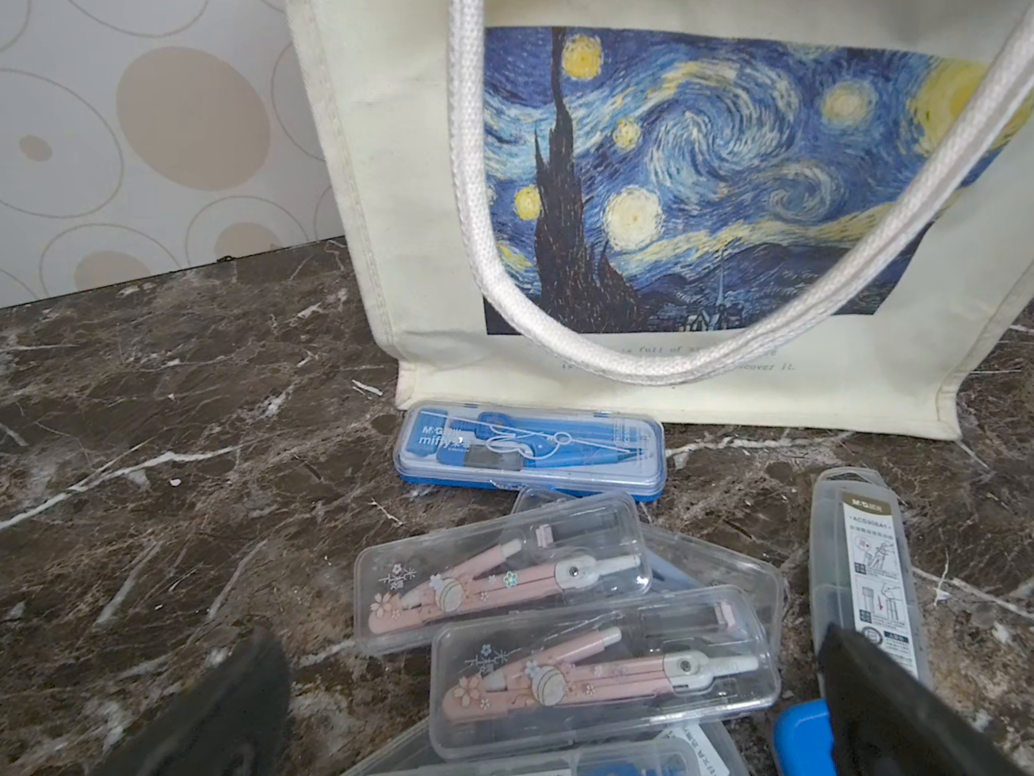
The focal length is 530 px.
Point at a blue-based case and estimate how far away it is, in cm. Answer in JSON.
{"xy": [466, 445], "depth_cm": 31.0}
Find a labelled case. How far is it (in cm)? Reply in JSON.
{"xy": [561, 554], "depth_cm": 24.8}
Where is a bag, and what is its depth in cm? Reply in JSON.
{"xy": [777, 112], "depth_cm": 22.9}
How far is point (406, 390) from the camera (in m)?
0.350
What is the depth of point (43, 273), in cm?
45.1
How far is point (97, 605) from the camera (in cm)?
26.5
